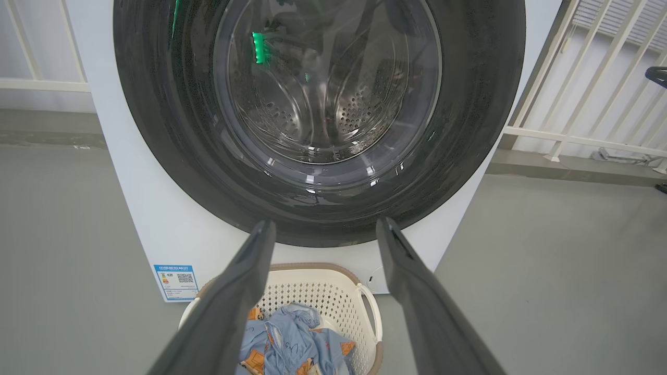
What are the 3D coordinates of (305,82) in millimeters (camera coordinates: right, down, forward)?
(-38, -141, 365)

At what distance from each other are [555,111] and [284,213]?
4.978ft

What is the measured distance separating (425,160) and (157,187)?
392 millimetres

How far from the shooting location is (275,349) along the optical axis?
0.417 m

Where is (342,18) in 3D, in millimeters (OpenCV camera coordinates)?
(13, -203, 317)

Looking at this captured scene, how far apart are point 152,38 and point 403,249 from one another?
32.1cm

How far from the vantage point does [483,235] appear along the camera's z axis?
0.870 meters

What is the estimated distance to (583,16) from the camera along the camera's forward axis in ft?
3.386

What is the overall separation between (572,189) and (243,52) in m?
1.661

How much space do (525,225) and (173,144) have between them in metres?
1.144

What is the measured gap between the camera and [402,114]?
1.292ft

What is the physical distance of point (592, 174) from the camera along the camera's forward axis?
132.5 cm

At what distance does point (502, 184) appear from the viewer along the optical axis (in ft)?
4.056

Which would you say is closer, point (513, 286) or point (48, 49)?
point (513, 286)

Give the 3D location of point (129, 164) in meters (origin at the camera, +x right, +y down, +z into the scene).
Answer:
(-0.274, -0.022, 0.342)

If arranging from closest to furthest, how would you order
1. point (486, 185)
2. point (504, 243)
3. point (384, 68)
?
point (384, 68) < point (504, 243) < point (486, 185)

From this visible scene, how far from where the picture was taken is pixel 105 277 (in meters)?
0.545

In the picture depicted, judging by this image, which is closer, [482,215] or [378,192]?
[378,192]

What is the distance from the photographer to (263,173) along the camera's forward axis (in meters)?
0.380

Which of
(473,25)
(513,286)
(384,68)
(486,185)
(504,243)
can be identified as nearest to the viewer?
(473,25)

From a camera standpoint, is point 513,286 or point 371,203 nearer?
point 371,203

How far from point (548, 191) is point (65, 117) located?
2.227 metres

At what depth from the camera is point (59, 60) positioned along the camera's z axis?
36.30 inches
